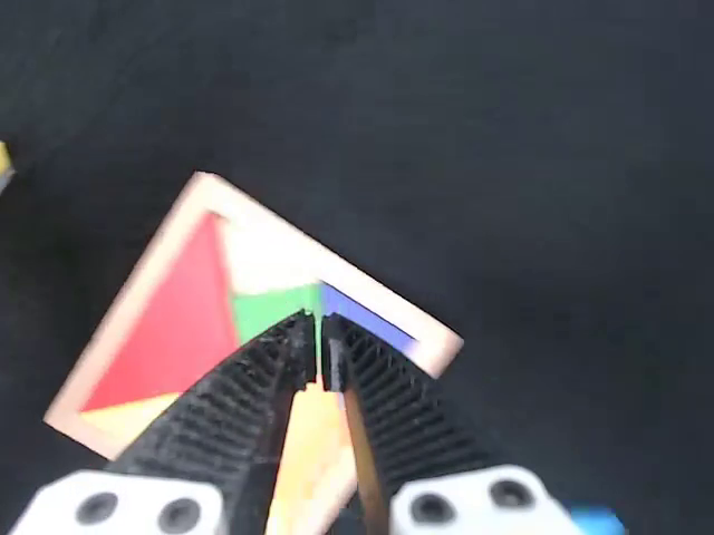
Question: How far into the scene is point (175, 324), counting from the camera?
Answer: 20.3 cm

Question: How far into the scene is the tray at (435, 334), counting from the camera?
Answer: 20.6 cm

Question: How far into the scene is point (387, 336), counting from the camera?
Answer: 20.7 cm

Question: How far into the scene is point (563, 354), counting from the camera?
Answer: 21.2 cm

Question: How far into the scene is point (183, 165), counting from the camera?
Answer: 19.6 cm

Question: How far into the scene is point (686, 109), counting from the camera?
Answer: 20.2 cm

